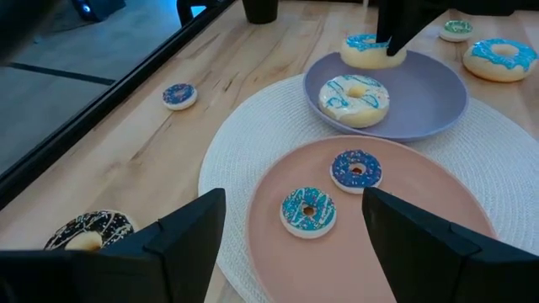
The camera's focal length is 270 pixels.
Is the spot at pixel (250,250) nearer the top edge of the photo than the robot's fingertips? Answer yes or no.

No.

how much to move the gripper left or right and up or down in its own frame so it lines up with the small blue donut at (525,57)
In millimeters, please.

It's 329 mm right and 54 mm up.

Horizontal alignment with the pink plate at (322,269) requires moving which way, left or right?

right

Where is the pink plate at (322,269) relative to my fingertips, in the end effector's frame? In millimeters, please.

The hand-frame displacement from the fingertips to the pink plate at (322,269) is 30 mm right, 104 mm down and 74 mm forward.

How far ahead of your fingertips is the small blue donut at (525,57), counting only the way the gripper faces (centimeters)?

Roughly 29.1 cm ahead of the tips.

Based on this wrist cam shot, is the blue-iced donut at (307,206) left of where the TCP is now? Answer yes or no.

No

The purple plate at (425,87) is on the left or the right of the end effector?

Right, no doubt.

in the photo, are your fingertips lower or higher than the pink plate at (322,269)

The fingertips are higher in the photo.

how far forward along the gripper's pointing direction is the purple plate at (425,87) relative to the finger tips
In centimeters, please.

Something like 27.9 cm.

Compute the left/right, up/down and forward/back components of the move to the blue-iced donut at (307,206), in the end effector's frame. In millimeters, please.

Go 21 mm right, 70 mm down and 115 mm forward.

